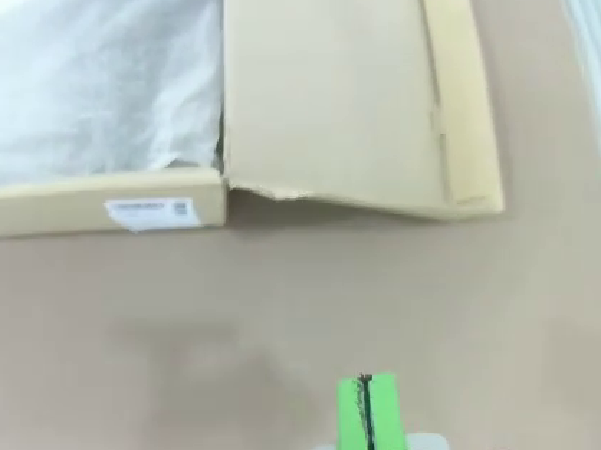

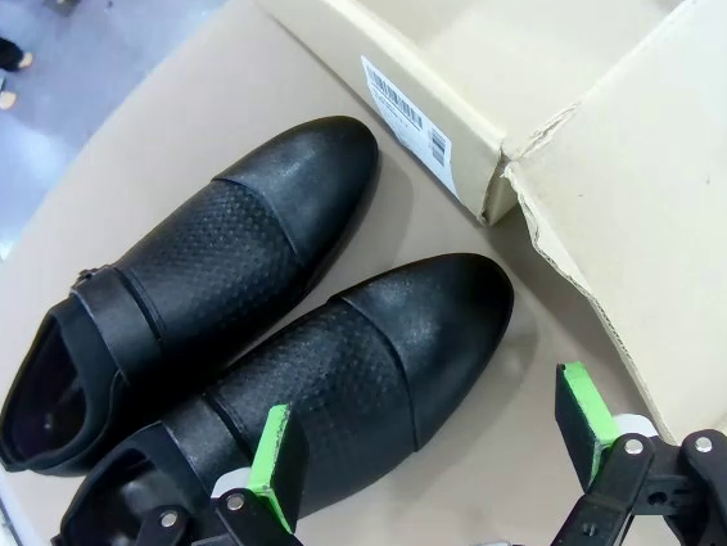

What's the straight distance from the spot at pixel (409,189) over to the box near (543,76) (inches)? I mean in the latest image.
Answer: 4 inches
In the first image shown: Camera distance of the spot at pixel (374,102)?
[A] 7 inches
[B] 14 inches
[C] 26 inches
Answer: [B]
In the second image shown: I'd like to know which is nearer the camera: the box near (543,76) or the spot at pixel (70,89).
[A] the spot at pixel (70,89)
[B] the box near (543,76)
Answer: [B]
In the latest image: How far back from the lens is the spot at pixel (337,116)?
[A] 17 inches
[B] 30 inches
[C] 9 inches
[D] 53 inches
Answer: [C]
